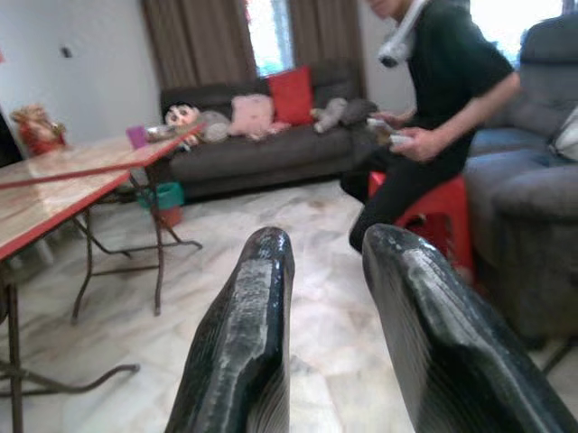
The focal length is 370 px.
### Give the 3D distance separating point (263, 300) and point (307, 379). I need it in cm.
They're about 120 centimetres apart.

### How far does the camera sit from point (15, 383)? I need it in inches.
Estimated at 35 inches.

